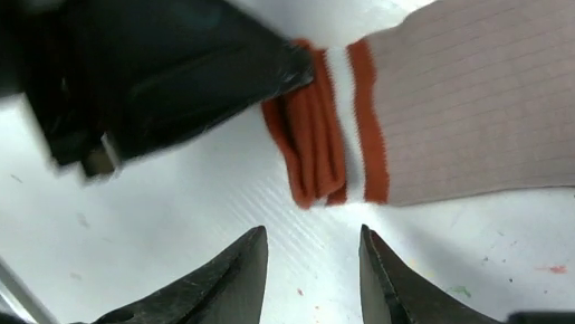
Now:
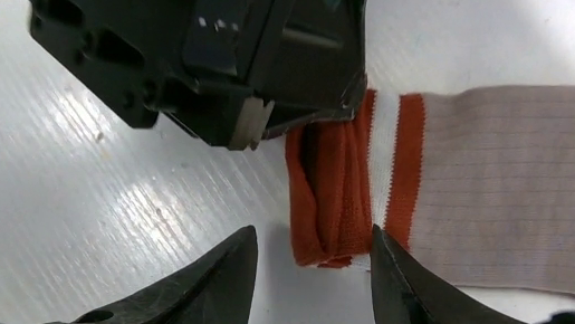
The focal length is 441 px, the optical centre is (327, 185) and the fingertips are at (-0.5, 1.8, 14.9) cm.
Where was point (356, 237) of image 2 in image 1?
[336, 178]
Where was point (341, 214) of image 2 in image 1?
[314, 165]
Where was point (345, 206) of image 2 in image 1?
[319, 157]
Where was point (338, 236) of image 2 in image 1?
[315, 183]
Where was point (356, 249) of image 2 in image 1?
[334, 188]
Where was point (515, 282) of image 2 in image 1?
[491, 185]
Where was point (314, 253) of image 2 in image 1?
[301, 199]
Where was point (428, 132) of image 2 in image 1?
[378, 70]
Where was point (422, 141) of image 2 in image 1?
[375, 80]
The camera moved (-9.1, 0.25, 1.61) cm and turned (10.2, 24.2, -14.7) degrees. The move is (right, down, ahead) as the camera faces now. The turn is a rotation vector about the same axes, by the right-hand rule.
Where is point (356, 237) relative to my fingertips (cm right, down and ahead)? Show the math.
Same point in image 1: (336, 178)
Lens distortion: small
Without the rotation = (336, 178) rotated by (-10.2, -24.2, 14.7) degrees = (131, 237)
Disparity in x = 131 - 356 = -225 px
Pixels from centre = 131 - 327 = -196 px
Depth = (focal length * move right - pixels from centre * move ahead) / disparity = (441 * (-9.1) - (-196) * 1.61) / (-225) = (-4013.1 - (-315.56)) / (-225) = -3697.54 / (-225) = 16.4 cm
Right of the camera = (x - centre x) * depth / focal length = (356 - 327) * 16.4 / 441 = 1.1 cm
Down from the camera = (y - centre y) * depth / focal length = (237 - 185) * 16.4 / 441 = 1.9 cm
From the fingertips = (right, down, depth) - fingertips = (1.1, 1.9, 16.4) - (-0.5, 1.8, 14.9) = (1.6, 0.1, 1.5) cm
Would the fingertips close on that exact spot? maybe
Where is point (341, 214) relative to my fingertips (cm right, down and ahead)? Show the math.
Same point in image 1: (314, 165)
Lens distortion: small
Without the rotation = (314, 165) rotated by (-10.2, -24.2, 14.7) degrees = (109, 217)
Disparity in x = 109 - 341 = -232 px
Pixels from centre = 109 - 327 = -218 px
Depth = (focal length * move right - pixels from centre * move ahead) / disparity = (441 * (-9.1) - (-218) * 1.61) / (-232) = (-4013.1 - (-350.98)) / (-232) = -3662.12 / (-232) = 15.8 cm
Right of the camera = (x - centre x) * depth / focal length = (341 - 327) * 15.8 / 441 = 0.5 cm
Down from the camera = (y - centre y) * depth / focal length = (214 - 185) * 15.8 / 441 = 1.0 cm
From the fingertips = (right, down, depth) - fingertips = (0.5, 1.0, 15.8) - (-0.5, 1.8, 14.9) = (1.0, -0.8, 0.9) cm
Would the fingertips close on that exact spot? maybe
